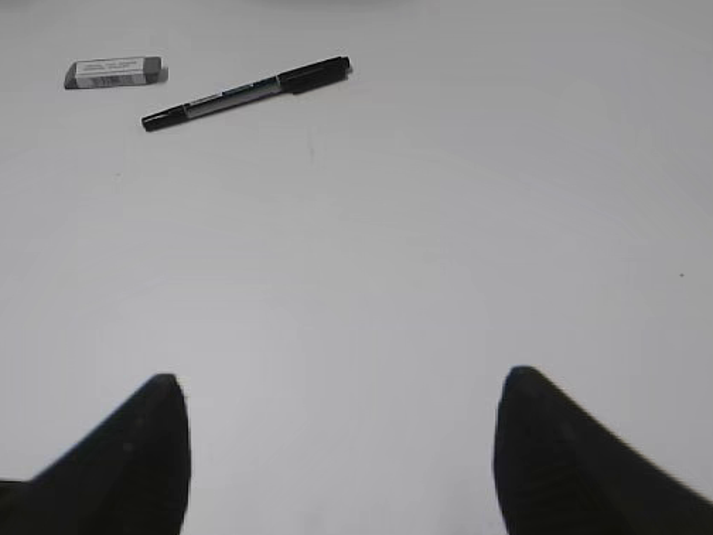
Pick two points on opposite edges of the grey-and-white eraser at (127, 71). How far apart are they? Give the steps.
Physical size ~ 6.2 cm
Endpoints: (65, 76), (161, 69)
Size in the image = sqrt((161 - 65)**2 + (76 - 69)**2) = 96 px
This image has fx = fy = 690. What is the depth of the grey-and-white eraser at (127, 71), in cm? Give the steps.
Depth = focal length * physical size / size in the image = 690 * 6.2 / 96 = 44.6 cm
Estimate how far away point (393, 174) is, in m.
0.42
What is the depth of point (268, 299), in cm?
37.7
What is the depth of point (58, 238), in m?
0.40
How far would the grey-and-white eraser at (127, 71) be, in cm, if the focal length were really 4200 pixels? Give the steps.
Depth = focal length * physical size / size in the image = 4200 * 6.2 / 96 = 271.2 cm
